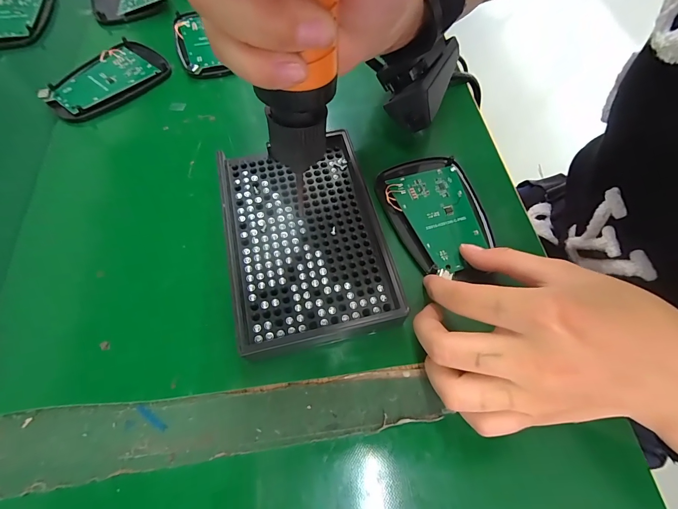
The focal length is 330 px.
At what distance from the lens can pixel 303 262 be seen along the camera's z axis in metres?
0.195

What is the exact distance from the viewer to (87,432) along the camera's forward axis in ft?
0.552

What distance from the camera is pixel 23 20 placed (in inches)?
12.55

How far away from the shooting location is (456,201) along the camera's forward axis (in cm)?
22.4

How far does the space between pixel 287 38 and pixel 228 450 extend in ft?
0.589

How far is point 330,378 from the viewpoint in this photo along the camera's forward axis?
0.182 meters

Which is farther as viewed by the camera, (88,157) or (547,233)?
(547,233)

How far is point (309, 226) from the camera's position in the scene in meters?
0.206

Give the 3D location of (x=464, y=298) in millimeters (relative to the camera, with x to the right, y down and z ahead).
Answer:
(62, 22, 162)

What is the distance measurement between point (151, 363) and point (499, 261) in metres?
0.202

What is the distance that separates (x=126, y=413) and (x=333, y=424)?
109mm

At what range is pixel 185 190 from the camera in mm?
235

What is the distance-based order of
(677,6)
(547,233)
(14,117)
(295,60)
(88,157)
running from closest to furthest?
(295,60) → (677,6) → (88,157) → (547,233) → (14,117)

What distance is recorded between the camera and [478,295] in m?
0.159

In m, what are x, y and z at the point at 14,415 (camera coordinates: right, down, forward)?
(-0.168, 0.083, 0.170)

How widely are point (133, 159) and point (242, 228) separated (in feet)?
0.384

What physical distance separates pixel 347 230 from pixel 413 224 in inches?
1.79

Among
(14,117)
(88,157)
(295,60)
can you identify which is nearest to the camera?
(295,60)

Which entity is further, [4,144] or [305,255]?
[4,144]

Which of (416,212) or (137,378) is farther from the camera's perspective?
(416,212)

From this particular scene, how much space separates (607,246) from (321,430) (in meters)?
0.218

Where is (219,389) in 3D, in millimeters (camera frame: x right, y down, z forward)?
(-64, 73, 177)

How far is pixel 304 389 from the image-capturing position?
0.583 ft
